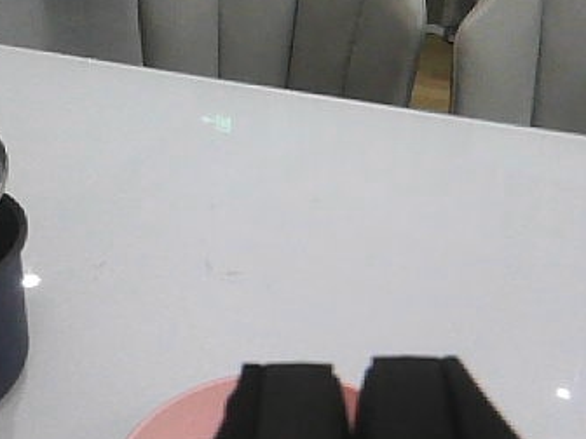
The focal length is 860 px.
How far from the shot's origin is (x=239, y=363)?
1.711ft

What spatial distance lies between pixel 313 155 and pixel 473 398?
72.0cm

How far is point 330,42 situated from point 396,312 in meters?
0.94

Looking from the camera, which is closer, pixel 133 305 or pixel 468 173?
pixel 133 305

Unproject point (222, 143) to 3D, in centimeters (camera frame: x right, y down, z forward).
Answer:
(-6.8, -7.4, 83.2)

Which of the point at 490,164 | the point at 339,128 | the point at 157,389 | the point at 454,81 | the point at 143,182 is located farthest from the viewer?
the point at 454,81

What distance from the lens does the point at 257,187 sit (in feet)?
2.45

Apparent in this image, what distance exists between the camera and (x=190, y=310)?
570 mm

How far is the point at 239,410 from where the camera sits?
0.10m

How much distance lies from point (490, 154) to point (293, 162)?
199mm

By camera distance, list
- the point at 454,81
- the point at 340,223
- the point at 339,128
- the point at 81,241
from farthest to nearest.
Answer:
the point at 454,81, the point at 339,128, the point at 340,223, the point at 81,241

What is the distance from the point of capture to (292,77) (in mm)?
1523

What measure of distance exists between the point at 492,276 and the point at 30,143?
445 mm

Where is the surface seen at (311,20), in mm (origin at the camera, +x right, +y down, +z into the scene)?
(32, -344, 1470)

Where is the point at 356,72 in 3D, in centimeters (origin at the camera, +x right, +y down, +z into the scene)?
(10.5, -24.4, 141.1)

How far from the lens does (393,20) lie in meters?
1.33

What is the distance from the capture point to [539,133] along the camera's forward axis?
0.90 metres

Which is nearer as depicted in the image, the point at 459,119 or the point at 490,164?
the point at 490,164

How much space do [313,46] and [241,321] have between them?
988 millimetres

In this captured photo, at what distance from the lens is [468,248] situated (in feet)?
2.18

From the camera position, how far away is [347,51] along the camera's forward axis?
1.43 m

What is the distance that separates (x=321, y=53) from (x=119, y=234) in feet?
2.87

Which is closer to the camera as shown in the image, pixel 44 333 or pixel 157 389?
pixel 157 389
